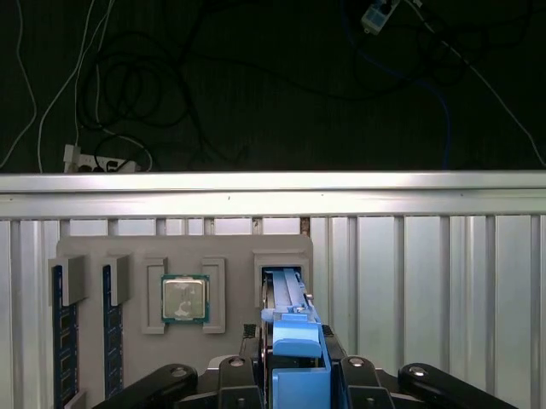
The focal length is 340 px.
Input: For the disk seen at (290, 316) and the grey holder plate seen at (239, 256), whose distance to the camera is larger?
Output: the grey holder plate
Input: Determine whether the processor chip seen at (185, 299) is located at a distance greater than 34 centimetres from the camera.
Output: nope
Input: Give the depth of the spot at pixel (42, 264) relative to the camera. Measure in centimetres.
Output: approx. 27.7 centimetres
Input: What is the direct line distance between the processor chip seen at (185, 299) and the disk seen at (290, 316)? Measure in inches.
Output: approx. 5.5 inches
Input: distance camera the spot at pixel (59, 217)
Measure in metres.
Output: approx. 0.277 metres
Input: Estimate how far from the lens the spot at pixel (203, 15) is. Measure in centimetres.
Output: approx. 108.7 centimetres
